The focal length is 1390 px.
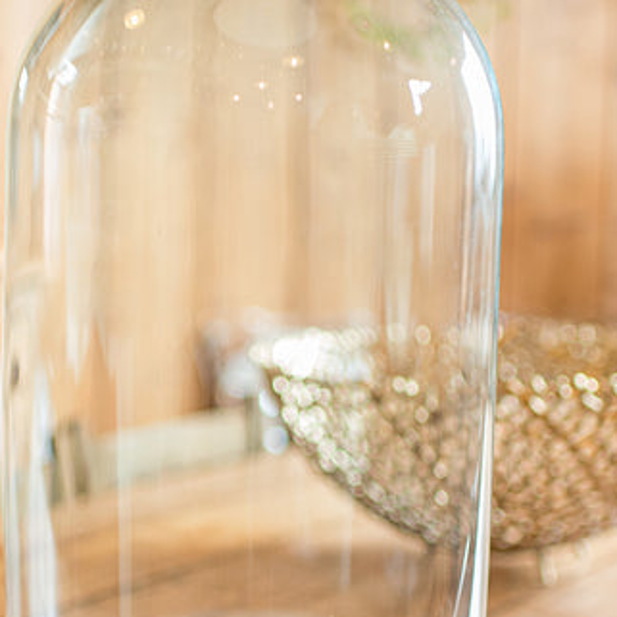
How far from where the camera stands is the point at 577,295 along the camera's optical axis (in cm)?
367

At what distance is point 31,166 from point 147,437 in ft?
2.14

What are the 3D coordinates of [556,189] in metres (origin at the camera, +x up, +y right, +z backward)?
(0.31, 0.64, -3.64)

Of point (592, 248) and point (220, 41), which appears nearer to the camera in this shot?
point (220, 41)

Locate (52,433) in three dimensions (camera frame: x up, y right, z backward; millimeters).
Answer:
(-68, -140, -754)

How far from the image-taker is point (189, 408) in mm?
1413

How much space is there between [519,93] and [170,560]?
269 centimetres

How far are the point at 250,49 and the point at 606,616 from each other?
539 millimetres

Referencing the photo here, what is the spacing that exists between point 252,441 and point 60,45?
34.8 inches

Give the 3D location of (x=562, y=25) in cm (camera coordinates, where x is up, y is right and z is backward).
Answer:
(72, 64, -362)

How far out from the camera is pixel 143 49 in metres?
0.73

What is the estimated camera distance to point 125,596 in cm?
88

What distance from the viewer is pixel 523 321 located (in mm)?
1533

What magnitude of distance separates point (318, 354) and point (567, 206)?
2.40 m

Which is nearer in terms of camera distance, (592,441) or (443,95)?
(443,95)

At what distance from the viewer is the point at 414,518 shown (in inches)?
38.9

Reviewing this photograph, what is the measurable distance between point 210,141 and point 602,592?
1.61 ft

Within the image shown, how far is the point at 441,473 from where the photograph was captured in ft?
3.15

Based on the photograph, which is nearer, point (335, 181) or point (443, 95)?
point (443, 95)

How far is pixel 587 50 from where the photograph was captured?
3669 millimetres

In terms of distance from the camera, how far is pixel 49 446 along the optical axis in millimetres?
752

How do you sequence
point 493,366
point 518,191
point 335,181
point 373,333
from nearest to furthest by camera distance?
point 493,366, point 335,181, point 373,333, point 518,191

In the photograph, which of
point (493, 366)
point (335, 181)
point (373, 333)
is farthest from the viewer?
point (373, 333)
